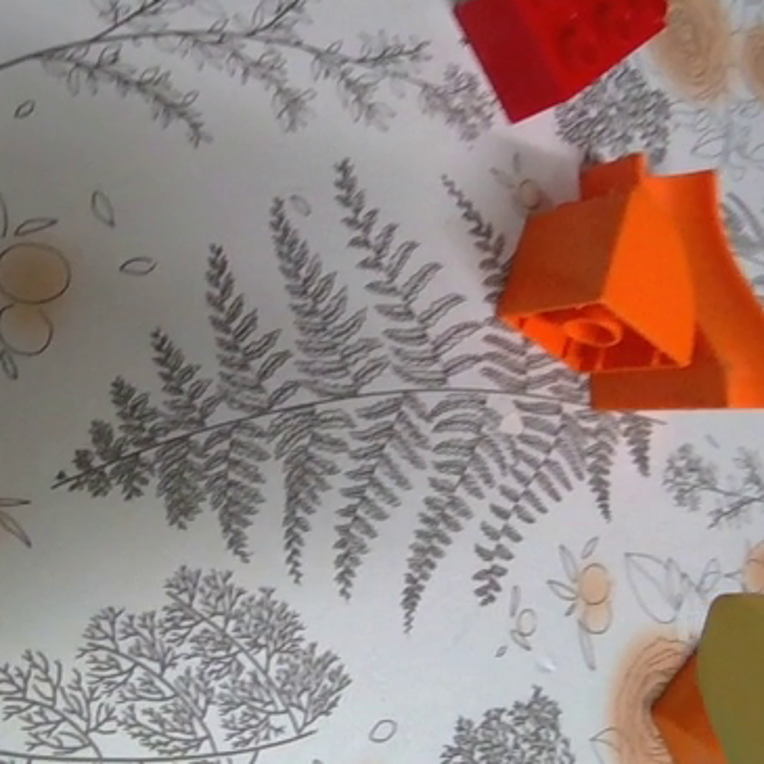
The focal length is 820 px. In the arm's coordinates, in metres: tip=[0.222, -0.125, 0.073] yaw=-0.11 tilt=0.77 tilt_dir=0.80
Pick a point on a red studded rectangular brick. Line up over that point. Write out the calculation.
Red studded rectangular brick: at (574, 11)
Spot straight below the gripper: (120, 570)
Offset right in the picture ≈ 0.101 m
Offset up in the picture ≈ 0.122 m
Picture right, in the arm's axes = (cos(yaw), sin(yaw)) = (cos(-0.11), sin(-0.11)) = (0.994, -0.110)
Picture up, in the arm's axes = (-sin(yaw), cos(yaw)) = (0.110, 0.994)
Move = offset right × picture right + offset up × picture up = 0.101 × (0.994, -0.110) + 0.122 × (0.110, 0.994) = (0.114, 0.110) m
Target = tip + move = (0.222, -0.125) + (0.114, 0.110) = (0.336, -0.015) m
Distance to move = √(0.114² + 0.110²) = 0.158 m
Lined up already (within 0.02 m)? 0.158 ≥ 0.02, so no
